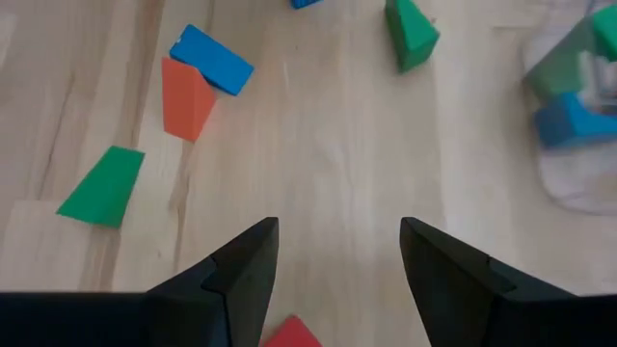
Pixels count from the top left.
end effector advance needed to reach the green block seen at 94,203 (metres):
0.102
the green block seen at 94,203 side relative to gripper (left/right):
left
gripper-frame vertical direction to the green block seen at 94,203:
down
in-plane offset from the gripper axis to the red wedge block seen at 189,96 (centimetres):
left 9.8; up 2.9
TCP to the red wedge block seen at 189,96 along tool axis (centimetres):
13.4
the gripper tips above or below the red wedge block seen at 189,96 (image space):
below
